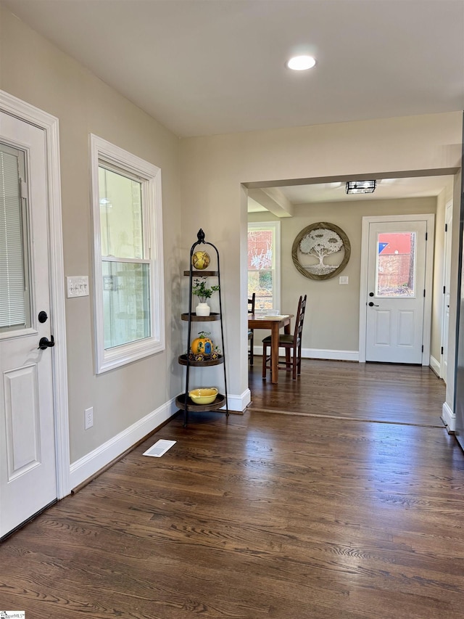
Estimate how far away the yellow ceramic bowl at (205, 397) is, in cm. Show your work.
Edges: (188, 395), (218, 393)
Actual size ≈ 26.2 cm
Size in the image = √((218 − 188)² + (395 − 393)²) = 30 px
Focal length ≈ 400 px
Depth = focal length × actual size / size in the image = 400 × 26.2 / 30 = 349.3 cm
